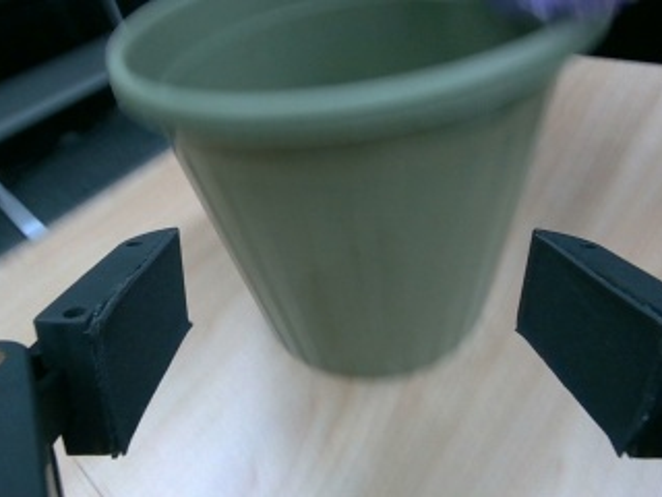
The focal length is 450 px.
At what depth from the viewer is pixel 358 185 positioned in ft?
0.54

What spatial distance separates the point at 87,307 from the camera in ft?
0.22

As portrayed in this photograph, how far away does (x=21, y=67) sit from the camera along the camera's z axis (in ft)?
5.76

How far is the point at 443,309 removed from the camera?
24.3cm

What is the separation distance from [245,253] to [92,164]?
1923 millimetres

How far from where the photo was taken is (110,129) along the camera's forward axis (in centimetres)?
206.6

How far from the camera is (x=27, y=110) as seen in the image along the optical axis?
168.2cm

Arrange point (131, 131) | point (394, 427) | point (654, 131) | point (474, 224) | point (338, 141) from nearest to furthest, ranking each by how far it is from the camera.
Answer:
point (338, 141) < point (474, 224) < point (394, 427) < point (654, 131) < point (131, 131)

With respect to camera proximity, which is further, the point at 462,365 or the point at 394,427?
the point at 462,365

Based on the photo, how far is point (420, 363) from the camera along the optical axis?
277 mm

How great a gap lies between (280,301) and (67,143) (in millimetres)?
2193

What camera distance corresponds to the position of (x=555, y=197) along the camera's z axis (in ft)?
1.24

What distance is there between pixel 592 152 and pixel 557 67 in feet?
1.02

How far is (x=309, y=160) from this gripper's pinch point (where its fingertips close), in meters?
0.06

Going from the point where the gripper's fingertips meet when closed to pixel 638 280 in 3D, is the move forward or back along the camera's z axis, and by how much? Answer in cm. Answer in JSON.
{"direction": "back", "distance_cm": 3.7}

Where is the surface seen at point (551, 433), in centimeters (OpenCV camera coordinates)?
(11.9, 10.0, 24.5)

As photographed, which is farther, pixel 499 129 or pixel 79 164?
pixel 79 164

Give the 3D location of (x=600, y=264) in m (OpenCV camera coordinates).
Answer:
(0.049, 0.003, 0.083)

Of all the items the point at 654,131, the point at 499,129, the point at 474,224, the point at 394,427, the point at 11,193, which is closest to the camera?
the point at 499,129

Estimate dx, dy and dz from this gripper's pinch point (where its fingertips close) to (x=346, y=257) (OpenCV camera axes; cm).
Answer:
(0.1, -0.3, 8.4)

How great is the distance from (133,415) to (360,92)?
0.349ft

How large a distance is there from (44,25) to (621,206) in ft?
7.15

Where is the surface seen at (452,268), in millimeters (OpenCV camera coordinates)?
(58, 10, 219)

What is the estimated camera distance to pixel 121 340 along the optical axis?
72 mm

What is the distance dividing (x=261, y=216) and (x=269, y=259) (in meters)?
0.03

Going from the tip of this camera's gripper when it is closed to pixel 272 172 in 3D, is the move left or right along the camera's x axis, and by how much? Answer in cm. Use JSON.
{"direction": "left", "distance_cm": 2.8}

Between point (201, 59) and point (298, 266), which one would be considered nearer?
point (298, 266)
